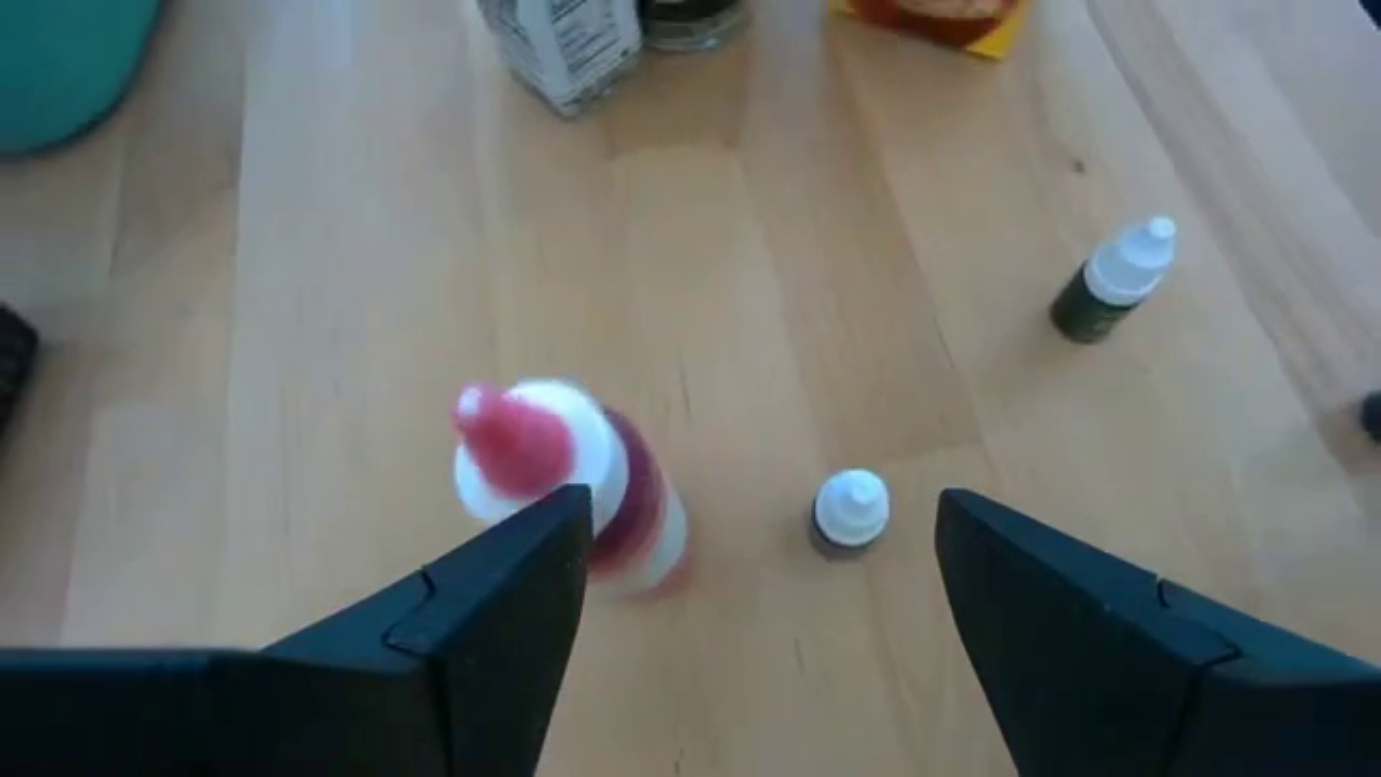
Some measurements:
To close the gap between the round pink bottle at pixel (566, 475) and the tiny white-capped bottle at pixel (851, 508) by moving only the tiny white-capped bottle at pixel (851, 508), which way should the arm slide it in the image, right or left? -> left
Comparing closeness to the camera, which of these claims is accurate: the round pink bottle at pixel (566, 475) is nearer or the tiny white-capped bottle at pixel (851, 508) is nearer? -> the round pink bottle is nearer
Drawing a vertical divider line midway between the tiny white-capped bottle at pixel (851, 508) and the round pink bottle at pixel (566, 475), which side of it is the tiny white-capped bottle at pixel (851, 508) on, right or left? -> right
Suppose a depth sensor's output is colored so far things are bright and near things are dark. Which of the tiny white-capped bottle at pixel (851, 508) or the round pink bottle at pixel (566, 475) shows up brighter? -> the tiny white-capped bottle
